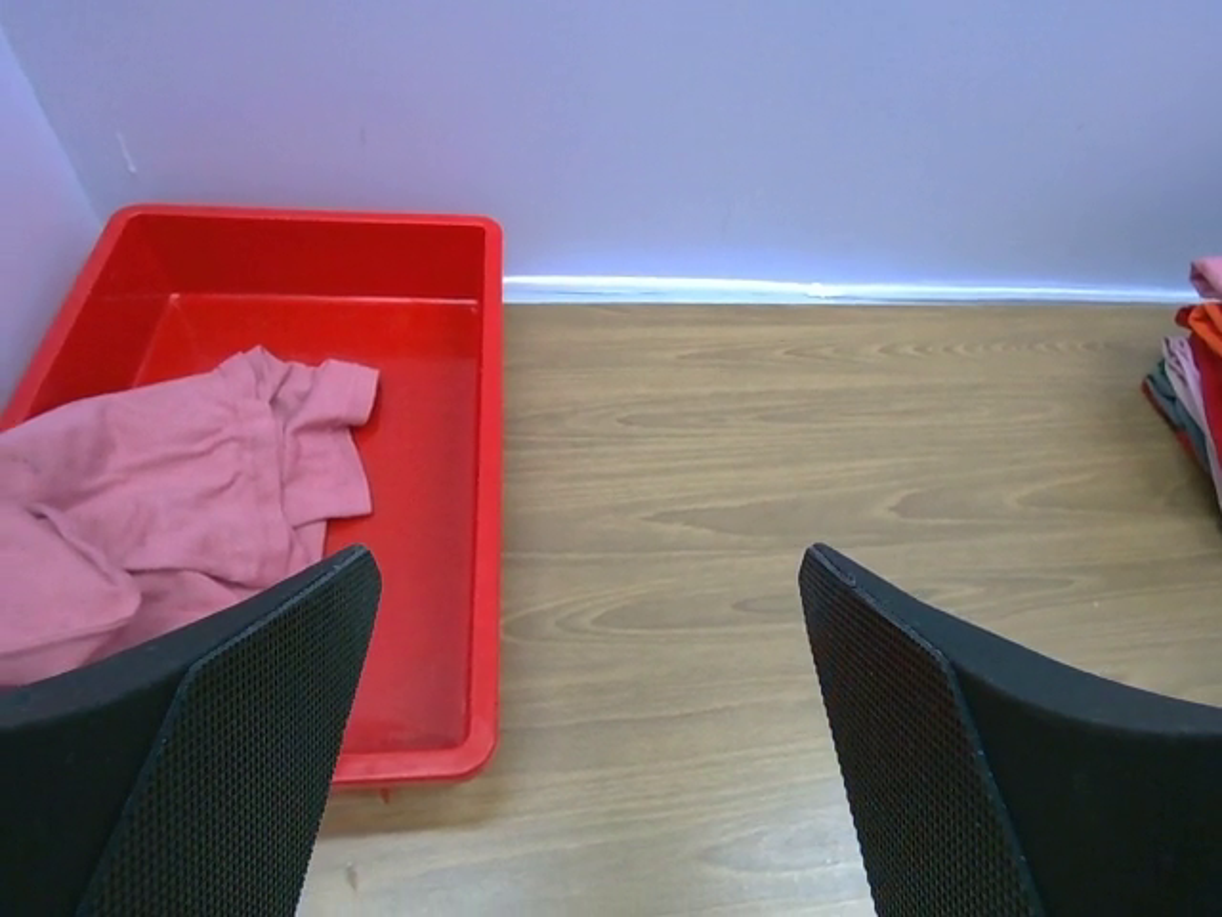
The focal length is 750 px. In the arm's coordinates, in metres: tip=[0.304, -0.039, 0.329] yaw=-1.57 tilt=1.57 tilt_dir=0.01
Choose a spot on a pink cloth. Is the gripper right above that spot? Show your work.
Pink cloth: at (163, 501)
Where the gripper would land: (540, 885)
Gap right in the picture ≈ -0.235 m
Gap up in the picture ≈ 0.181 m
Picture right, in the arm's axes = (cos(yaw), sin(yaw)) = (cos(-1.57), sin(-1.57)) = (0.001, -1.000)
Picture up, in the arm's axes = (-sin(yaw), cos(yaw)) = (1.000, 0.001)
Move = gap right * picture right + gap up * picture up = -0.235 * (0.001, -1.000) + 0.181 * (1.000, 0.001) = (0.181, 0.235) m
Target = tip + move = (0.304, -0.039) + (0.181, 0.235) = (0.485, 0.196) m
Length of the move = sqrt(0.181^2 + 0.235^2) = 0.297 m
Lined up (within 0.02 m)? 0.297 >= 0.02, so no
